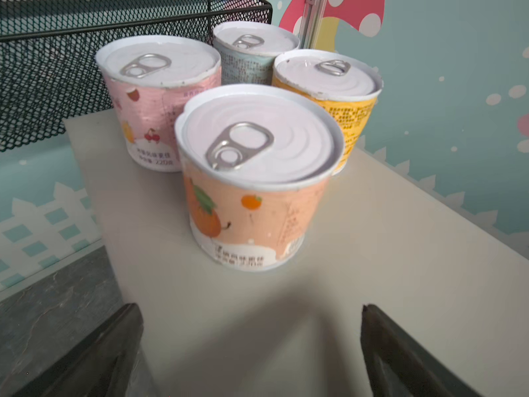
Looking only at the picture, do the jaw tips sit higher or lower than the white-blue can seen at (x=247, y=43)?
lower

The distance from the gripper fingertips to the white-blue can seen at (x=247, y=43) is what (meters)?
0.184

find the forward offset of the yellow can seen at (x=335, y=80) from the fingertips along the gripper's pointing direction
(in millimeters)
104

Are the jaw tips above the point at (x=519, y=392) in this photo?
yes

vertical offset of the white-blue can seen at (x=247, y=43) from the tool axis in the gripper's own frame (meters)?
0.107 up

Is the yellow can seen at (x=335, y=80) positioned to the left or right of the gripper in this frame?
right

